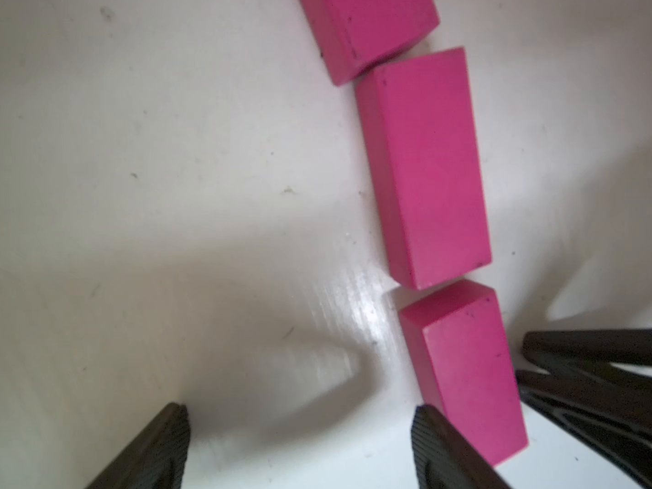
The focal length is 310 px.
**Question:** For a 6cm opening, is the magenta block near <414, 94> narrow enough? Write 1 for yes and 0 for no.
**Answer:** 1

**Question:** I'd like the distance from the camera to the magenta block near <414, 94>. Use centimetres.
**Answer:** 8.2cm.

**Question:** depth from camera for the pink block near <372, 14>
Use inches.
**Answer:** 3.0in.

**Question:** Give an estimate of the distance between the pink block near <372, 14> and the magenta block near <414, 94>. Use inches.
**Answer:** I get 0.8in.

